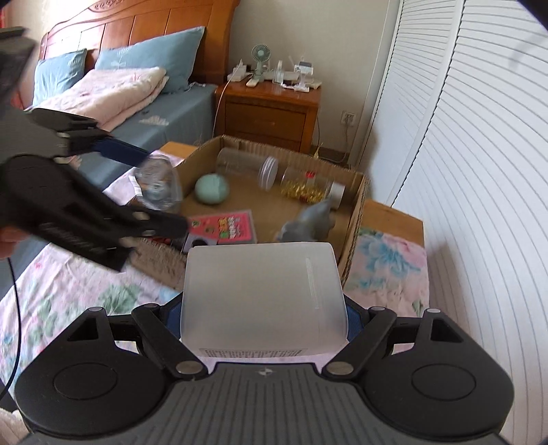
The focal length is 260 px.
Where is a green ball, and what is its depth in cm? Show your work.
Pixel: (211, 189)
Endpoints: (194, 189), (229, 189)
Apparent size = 229 − 194 = 35 px
Actual size ≈ 5.2 cm
Distance from the camera = focal length × actual size ÷ apparent size = 260 × 5.2 ÷ 35 = 38.6 cm
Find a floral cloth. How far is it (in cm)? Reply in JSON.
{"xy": [387, 260], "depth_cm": 33.7}
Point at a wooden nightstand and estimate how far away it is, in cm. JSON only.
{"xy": [271, 113], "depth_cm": 105.7}
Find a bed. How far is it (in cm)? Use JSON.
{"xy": [144, 113], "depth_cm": 85.3}
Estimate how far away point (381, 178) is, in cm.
100.3
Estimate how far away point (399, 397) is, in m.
0.042
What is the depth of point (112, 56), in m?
0.964
